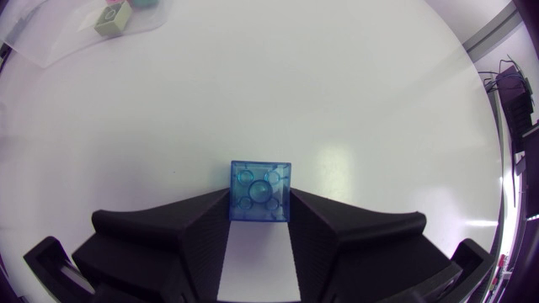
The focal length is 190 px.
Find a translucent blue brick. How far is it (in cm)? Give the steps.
Pixel: (258, 178)
Edge pixels: (259, 220), (261, 162)
Size in the image = √((261 - 259)² + (220 - 162)²) = 58 px
True size ≈ 3.1 cm
Distance = focal length × true size / size in the image = 190 × 3.1 / 58 = 10.2 cm
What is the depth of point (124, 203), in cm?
10.5
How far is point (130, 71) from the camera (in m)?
0.129
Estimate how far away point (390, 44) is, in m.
0.175
